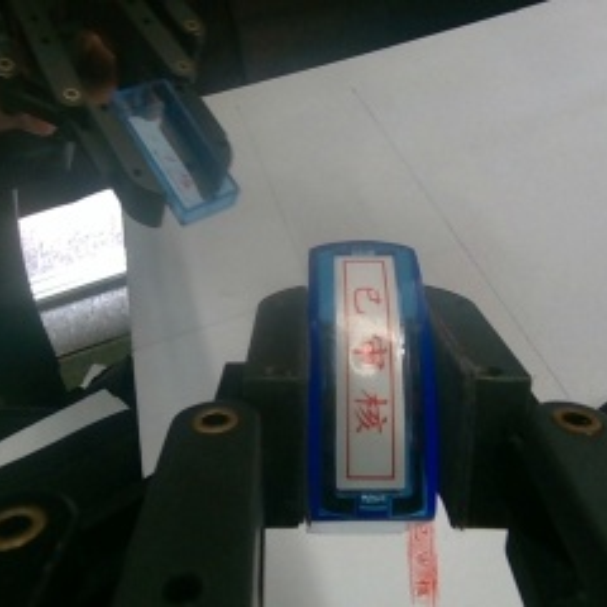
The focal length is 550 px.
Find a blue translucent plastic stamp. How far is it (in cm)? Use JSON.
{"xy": [370, 340], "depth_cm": 9.0}
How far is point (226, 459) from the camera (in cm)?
6.3
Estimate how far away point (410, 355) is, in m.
0.089
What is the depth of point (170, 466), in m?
0.062
